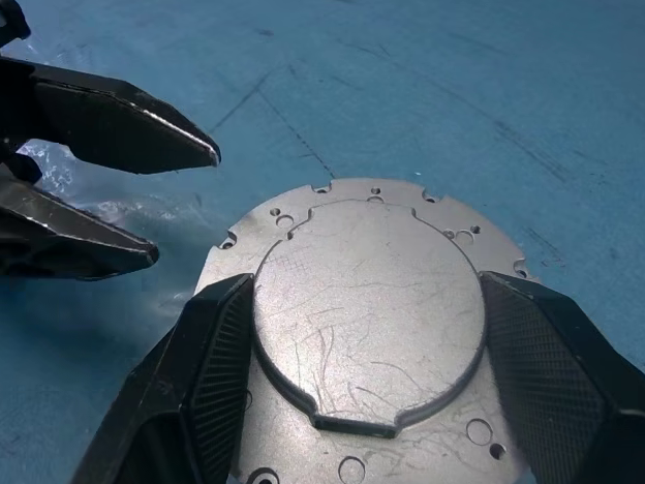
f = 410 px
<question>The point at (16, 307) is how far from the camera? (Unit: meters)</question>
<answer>0.147 m.</answer>
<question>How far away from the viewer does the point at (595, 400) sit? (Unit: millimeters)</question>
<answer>62 mm.</answer>
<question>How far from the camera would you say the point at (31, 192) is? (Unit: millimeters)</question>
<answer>98 mm.</answer>
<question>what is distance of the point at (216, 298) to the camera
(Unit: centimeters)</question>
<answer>8.4 cm.</answer>
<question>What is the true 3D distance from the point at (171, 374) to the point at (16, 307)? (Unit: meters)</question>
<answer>0.122 m.</answer>
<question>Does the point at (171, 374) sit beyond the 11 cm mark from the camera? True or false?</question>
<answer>False.</answer>
